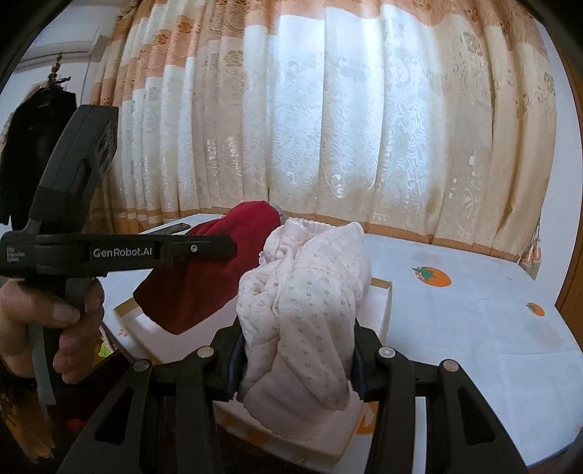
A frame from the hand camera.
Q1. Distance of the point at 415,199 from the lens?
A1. Close to 50.7 centimeters.

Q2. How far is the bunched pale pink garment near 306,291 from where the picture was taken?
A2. I'd say 8.2 centimeters.

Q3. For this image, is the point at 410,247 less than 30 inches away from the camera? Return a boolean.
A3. true

